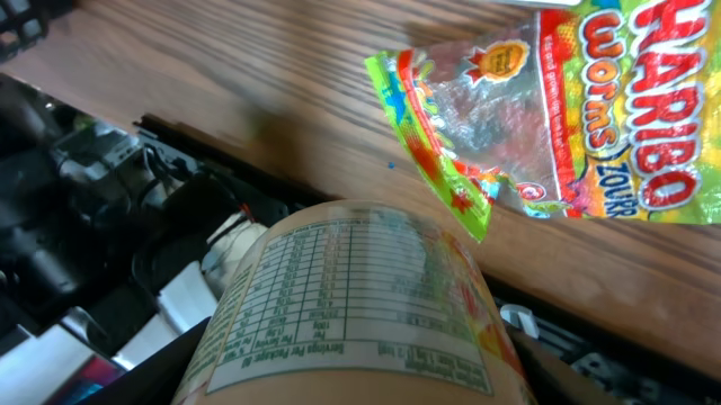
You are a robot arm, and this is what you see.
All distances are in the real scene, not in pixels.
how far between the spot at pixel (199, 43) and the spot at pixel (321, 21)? Roughly 0.139 m.
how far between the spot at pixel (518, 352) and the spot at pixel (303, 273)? Roughly 0.047 m.
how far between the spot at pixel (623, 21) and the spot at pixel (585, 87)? Roughly 0.029 m.
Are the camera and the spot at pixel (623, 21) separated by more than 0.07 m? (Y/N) Y.
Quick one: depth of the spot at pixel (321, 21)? Roughly 0.247 m.
